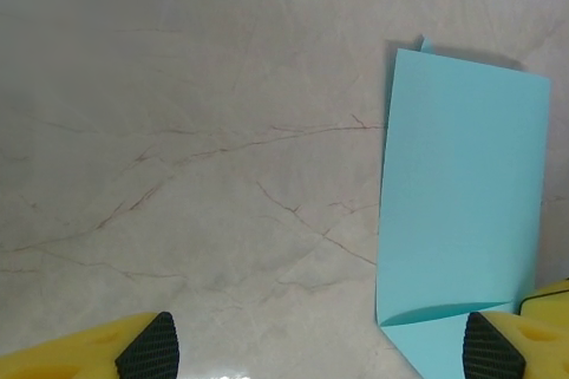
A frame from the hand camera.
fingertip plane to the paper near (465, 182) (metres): 0.100
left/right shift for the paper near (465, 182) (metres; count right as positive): +0.062
